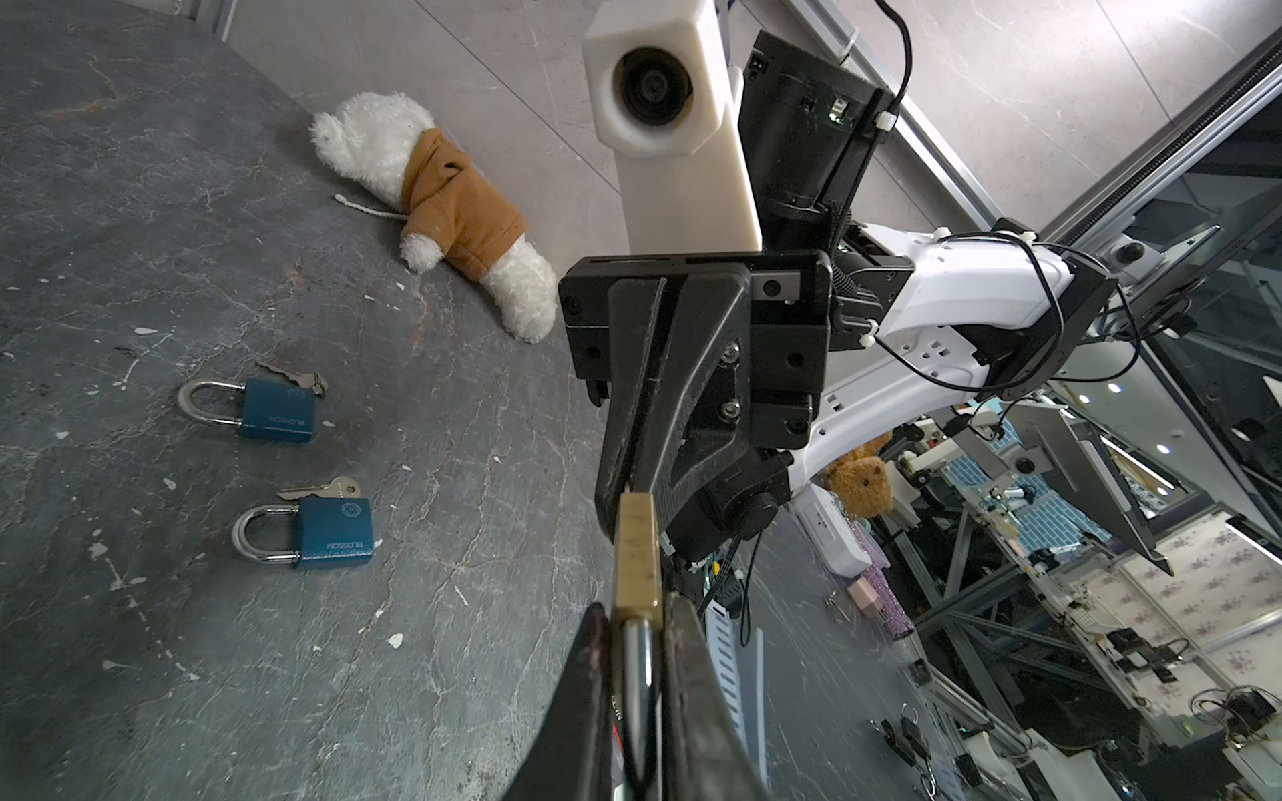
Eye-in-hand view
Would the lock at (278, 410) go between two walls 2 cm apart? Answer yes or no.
No.
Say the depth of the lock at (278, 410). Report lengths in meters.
0.272 m.
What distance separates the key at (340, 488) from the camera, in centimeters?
28.0 cm.
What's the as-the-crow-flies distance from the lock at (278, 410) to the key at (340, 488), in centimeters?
5.7 cm.
